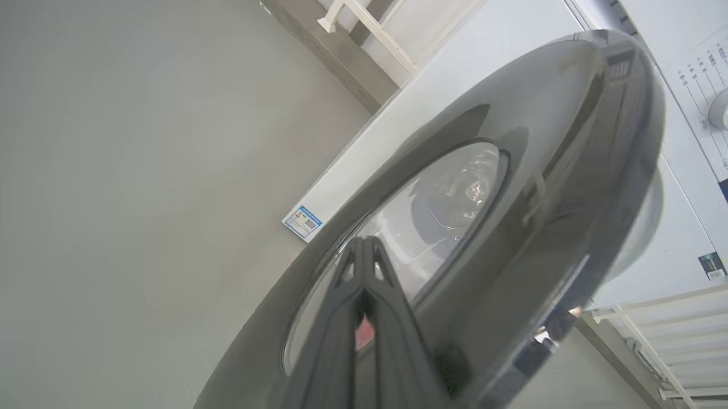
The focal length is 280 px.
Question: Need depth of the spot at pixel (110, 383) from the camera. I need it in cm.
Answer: 43.5

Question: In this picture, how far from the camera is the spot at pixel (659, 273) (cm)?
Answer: 46.4

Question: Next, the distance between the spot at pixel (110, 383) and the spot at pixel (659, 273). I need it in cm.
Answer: 96.2

